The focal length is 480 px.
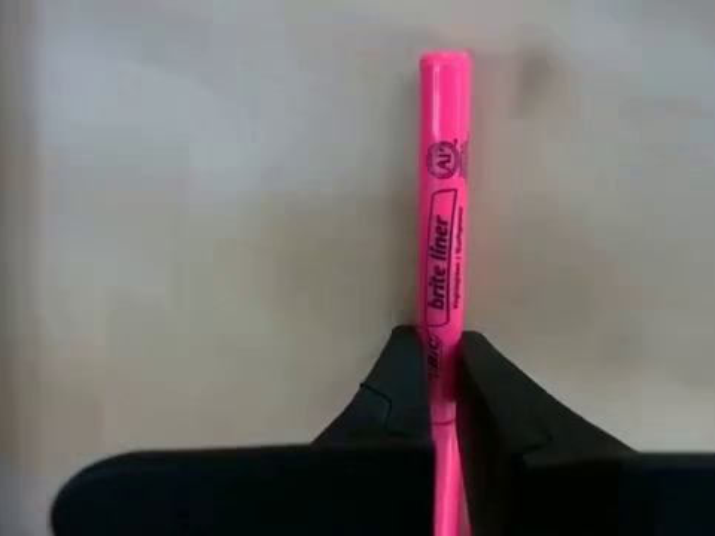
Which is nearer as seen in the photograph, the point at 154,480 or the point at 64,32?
the point at 154,480

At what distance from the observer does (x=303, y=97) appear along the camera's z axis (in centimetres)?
9.6

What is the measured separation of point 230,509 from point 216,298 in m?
0.08

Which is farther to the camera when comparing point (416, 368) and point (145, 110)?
point (145, 110)

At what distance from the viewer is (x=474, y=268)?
10.0 centimetres

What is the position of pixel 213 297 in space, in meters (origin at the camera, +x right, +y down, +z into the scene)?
(-0.033, 0.007, 0.116)

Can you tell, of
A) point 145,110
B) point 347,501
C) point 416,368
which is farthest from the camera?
point 145,110

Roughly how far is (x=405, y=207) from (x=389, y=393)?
41 millimetres

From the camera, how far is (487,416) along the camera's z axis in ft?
0.23

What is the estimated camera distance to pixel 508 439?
0.06 m

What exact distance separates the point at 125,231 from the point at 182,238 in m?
0.01

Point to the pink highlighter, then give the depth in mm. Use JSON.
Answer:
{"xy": [440, 255], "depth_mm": 94}

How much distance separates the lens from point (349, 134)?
97 mm

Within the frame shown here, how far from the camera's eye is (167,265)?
11.6 centimetres

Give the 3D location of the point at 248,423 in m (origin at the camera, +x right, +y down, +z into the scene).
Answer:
(-0.028, 0.040, 0.126)

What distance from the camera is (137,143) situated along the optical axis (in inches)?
4.22

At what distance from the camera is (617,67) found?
8.2 centimetres

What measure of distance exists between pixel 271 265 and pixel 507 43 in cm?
6.6
